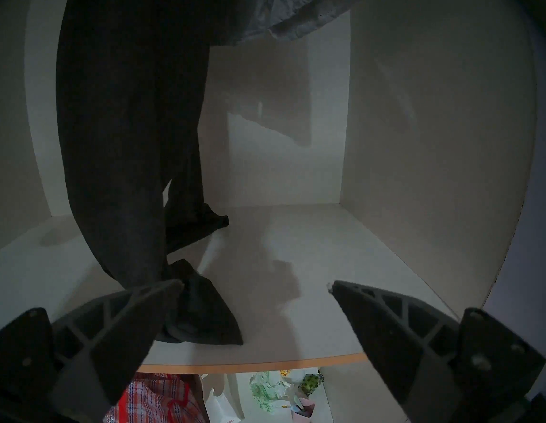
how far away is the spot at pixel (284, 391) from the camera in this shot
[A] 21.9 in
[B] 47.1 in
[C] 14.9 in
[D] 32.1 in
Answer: D
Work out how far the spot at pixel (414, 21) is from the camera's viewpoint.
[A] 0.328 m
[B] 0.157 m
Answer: A
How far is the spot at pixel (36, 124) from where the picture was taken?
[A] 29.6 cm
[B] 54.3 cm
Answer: B
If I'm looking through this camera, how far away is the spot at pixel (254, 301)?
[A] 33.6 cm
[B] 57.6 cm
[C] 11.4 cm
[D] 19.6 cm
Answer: A
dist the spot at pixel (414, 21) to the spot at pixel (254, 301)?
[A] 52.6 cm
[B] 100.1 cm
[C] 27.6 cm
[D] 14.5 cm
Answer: A
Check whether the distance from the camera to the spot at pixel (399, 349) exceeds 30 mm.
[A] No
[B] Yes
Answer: B
